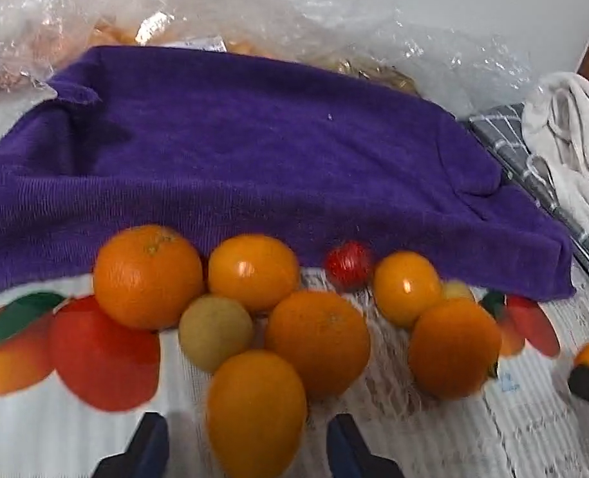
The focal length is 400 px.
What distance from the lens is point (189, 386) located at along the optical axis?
127mm

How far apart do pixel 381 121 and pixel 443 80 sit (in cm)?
14.3

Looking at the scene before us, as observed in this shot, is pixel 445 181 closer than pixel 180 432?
No

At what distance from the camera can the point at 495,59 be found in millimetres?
365

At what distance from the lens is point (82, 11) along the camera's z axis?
0.911ft

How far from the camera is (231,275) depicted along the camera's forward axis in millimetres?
143

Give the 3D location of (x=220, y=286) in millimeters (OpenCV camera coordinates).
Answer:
(-27, 17, 143)

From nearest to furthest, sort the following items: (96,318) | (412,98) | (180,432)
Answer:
(180,432) → (96,318) → (412,98)

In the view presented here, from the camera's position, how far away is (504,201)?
289mm

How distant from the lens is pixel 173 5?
0.313 meters

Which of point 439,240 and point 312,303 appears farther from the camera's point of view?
point 439,240

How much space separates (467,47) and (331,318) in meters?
0.378

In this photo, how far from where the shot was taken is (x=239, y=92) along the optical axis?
312 mm

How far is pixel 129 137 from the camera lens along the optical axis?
8.88 inches

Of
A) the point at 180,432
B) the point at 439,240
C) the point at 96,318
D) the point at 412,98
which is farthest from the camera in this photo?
the point at 412,98

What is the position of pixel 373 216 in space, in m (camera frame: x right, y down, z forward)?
(0.036, -0.011, 0.179)

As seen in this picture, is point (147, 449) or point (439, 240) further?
point (439, 240)

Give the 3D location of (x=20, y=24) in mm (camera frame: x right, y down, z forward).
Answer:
(-218, -201, 242)

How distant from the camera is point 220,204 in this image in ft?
0.509

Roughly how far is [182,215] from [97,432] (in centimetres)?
8.7

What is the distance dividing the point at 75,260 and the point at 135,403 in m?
0.066

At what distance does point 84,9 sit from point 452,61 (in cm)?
35.8

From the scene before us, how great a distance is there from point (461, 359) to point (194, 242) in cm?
11.5
